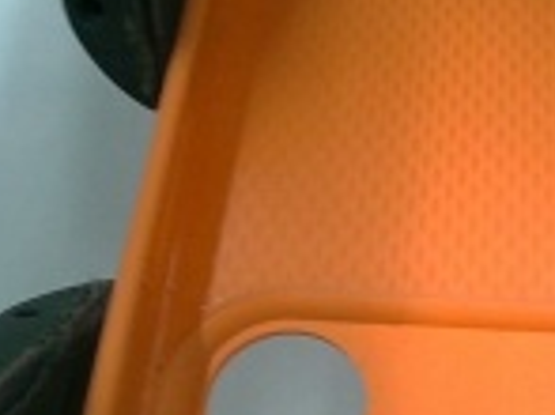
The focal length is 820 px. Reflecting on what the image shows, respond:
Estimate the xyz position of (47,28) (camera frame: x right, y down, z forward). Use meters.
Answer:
(-0.055, -0.044, 0.219)

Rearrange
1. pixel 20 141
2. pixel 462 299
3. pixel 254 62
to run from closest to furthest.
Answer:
1. pixel 462 299
2. pixel 254 62
3. pixel 20 141

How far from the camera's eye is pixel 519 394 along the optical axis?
7.6 cm

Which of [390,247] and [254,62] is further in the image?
[254,62]

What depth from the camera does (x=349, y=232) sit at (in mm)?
87

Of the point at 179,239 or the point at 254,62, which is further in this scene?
the point at 254,62

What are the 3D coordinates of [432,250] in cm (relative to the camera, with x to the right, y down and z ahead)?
(1.6, 0.5, 8.5)

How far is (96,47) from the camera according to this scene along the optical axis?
0.335 ft

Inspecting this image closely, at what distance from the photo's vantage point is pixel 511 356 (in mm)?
78

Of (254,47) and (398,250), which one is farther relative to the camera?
(254,47)

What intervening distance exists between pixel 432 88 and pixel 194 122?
1.11 inches

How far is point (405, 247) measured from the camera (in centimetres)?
8.5

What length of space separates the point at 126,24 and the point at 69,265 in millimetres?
103

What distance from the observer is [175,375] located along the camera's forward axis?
0.090 meters

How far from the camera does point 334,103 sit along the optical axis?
0.100m

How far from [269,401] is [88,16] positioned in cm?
9.6

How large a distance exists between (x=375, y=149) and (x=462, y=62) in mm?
15

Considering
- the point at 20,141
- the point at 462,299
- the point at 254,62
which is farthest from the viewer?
the point at 20,141

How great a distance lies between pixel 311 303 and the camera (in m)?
0.084

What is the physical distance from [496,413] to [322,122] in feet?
0.132

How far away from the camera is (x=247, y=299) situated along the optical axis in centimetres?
8.6

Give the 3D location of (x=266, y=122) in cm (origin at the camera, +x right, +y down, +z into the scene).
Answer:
(-0.1, -1.0, 10.2)
